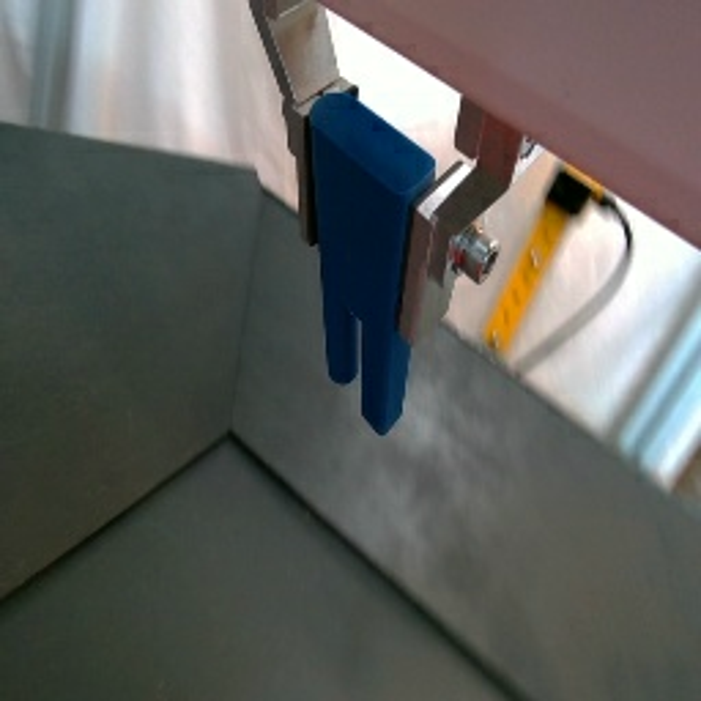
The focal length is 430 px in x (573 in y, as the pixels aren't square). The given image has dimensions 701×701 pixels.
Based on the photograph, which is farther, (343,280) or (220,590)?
(220,590)

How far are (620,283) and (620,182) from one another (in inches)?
19.51

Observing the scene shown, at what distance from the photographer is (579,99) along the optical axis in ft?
0.21

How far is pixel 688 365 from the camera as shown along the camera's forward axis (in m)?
0.46

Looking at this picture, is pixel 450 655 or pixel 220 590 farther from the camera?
pixel 450 655

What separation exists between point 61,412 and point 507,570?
1.208 ft

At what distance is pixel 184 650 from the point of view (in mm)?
269

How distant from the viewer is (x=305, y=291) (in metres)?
0.47

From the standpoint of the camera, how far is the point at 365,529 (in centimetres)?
39.2

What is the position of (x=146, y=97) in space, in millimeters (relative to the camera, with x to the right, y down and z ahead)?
(-312, -306, 677)

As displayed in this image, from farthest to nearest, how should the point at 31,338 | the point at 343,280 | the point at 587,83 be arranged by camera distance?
the point at 31,338, the point at 343,280, the point at 587,83

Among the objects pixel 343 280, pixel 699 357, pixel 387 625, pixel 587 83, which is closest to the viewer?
pixel 587 83

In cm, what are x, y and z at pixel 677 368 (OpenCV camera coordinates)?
(36.9, 1.2, 46.7)

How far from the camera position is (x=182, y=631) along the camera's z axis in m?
0.28

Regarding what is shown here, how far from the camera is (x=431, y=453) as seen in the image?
1.366 ft

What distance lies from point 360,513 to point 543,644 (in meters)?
0.18

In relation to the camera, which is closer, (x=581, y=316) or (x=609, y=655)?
(x=609, y=655)

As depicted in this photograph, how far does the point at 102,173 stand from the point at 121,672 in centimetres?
26.1

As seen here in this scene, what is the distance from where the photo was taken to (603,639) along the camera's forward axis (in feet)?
1.21

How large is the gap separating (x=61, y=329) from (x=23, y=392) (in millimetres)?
40

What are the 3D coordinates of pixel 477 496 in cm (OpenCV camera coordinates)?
(12.8, 10.2, 40.4)

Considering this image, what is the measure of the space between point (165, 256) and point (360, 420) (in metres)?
0.21

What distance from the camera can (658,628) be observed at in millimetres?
372
